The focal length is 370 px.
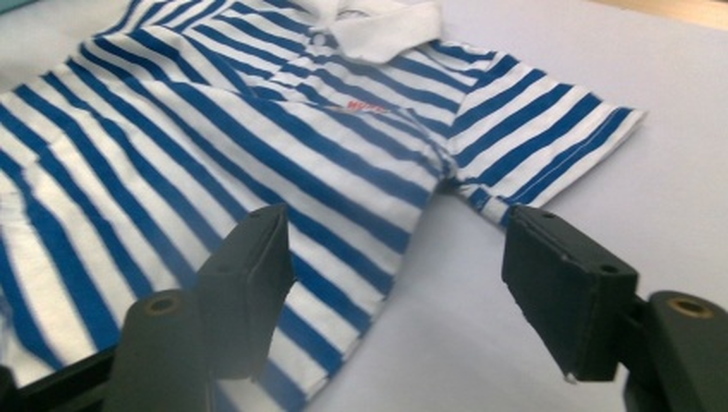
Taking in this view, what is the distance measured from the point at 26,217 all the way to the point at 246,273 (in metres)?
0.20

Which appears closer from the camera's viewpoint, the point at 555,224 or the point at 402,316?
the point at 555,224

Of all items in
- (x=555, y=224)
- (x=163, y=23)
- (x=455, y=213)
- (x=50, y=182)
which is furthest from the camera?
(x=163, y=23)

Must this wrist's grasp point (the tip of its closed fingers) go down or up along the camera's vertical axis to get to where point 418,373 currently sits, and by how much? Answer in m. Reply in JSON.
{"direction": "down", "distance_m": 0.055}

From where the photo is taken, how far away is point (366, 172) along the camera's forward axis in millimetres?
195

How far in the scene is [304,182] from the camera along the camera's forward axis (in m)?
0.19

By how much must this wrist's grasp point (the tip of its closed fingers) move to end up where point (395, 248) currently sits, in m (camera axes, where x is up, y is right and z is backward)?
(-0.013, 0.006, -0.055)

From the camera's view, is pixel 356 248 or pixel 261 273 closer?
pixel 261 273

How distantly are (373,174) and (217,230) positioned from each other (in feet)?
0.27

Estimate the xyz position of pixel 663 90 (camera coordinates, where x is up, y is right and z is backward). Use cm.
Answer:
(6.8, 17.8, -22.0)

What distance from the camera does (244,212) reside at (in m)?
0.18

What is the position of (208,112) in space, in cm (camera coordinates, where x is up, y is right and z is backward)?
(5.8, -9.7, -23.3)

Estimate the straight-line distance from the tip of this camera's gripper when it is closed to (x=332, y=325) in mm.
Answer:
59

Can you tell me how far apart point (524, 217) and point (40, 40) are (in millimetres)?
406

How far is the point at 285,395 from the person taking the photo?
0.13 meters

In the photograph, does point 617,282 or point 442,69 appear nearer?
point 617,282

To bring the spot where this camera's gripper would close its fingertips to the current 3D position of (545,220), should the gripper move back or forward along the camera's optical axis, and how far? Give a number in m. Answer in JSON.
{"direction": "back", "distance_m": 0.024}

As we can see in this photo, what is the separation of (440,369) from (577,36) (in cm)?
24.9

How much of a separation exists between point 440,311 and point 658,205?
0.12 m

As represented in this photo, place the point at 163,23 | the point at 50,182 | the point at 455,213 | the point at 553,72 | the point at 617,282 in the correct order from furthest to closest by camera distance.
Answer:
the point at 163,23 → the point at 553,72 → the point at 50,182 → the point at 455,213 → the point at 617,282

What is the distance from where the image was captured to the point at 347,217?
0.587ft

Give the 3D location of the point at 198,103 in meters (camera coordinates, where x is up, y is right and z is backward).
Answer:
(0.065, -0.106, -0.238)

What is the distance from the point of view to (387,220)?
176 millimetres

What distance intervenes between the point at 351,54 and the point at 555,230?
20.7 cm

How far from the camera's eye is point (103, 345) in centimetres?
15.0

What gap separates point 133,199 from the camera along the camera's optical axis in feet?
0.64

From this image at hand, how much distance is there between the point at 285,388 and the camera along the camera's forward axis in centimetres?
13.5
